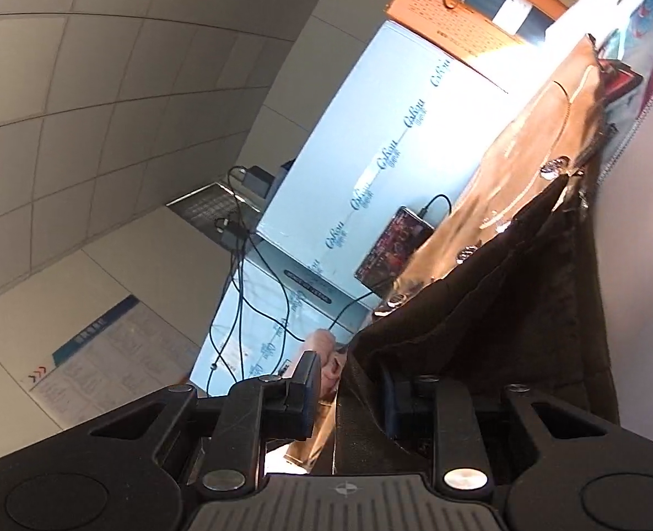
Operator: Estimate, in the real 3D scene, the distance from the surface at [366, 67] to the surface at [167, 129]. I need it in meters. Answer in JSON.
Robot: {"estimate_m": 2.90}
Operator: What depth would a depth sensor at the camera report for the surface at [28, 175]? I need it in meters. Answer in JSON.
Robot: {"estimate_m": 1.92}
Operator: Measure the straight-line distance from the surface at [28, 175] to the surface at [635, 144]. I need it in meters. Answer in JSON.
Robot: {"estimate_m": 2.65}
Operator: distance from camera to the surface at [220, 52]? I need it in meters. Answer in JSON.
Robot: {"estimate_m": 2.98}
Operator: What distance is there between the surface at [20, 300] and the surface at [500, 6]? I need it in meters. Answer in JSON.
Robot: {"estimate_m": 2.97}
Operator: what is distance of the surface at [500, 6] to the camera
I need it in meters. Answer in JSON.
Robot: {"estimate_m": 0.50}
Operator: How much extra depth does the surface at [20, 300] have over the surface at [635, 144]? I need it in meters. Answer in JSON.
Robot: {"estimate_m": 2.05}
